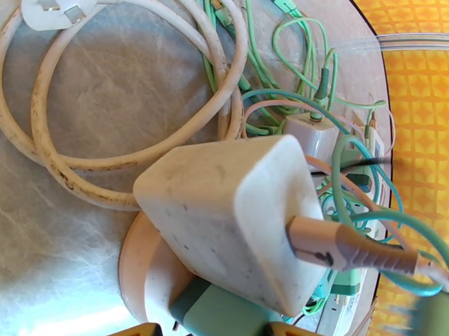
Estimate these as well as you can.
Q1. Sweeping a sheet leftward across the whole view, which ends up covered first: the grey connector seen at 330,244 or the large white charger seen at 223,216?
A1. the grey connector

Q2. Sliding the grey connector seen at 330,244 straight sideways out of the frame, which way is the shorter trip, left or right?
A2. right

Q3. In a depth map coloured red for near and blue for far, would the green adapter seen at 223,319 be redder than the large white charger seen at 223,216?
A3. no

